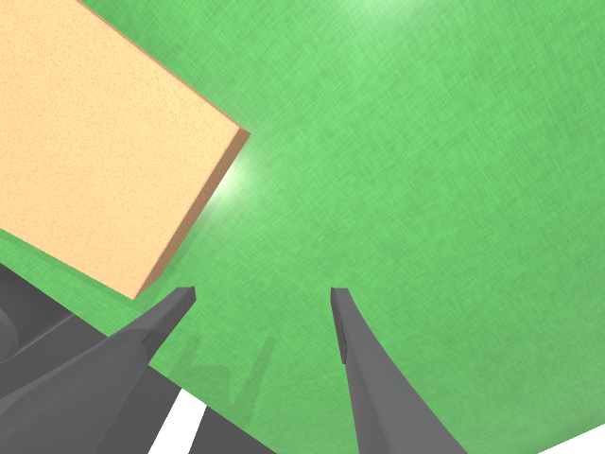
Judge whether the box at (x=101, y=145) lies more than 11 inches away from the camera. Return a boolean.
false
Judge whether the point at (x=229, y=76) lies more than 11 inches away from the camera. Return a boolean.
false
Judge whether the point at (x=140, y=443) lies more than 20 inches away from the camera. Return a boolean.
true
